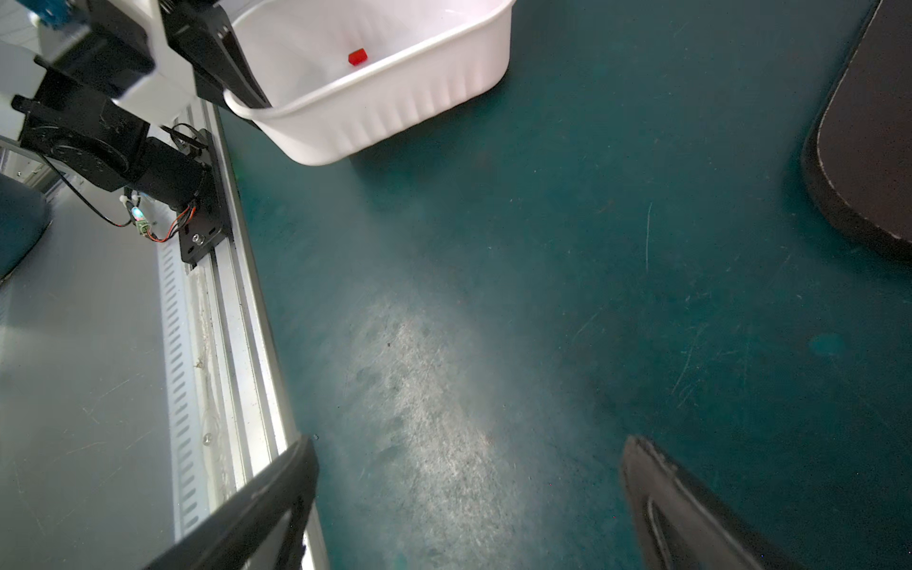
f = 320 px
* **Image vertical correction to aim the gripper at the white storage box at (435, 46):** up
* **the white storage box forward offset from the fingertips along the approach axis (cm):** 22.4
* **the white storage box lateral offset from the fingertips (cm; positive means right):** -2.3
